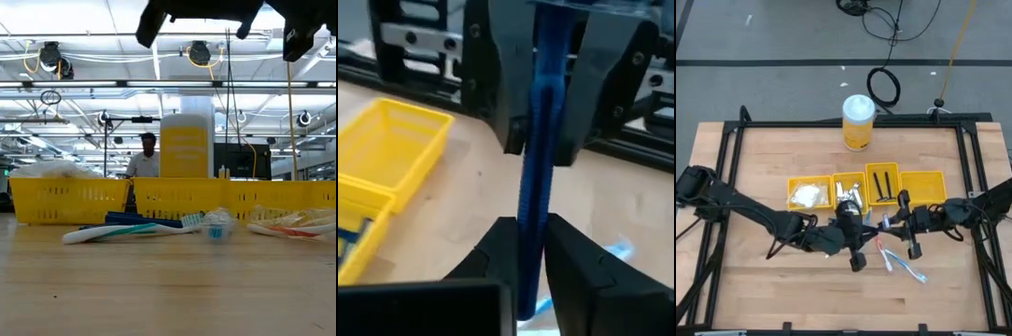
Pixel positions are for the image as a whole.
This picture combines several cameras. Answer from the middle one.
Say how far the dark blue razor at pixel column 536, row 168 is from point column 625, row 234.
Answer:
Roughly 323 mm
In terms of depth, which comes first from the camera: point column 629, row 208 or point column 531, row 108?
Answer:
Point column 531, row 108
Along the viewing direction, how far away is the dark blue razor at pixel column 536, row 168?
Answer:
Roughly 91 mm
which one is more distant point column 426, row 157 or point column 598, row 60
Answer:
Point column 426, row 157
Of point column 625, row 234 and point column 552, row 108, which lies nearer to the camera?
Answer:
Point column 552, row 108
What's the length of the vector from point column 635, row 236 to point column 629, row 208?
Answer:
Roughly 46 mm
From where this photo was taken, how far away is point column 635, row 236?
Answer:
Roughly 370 mm
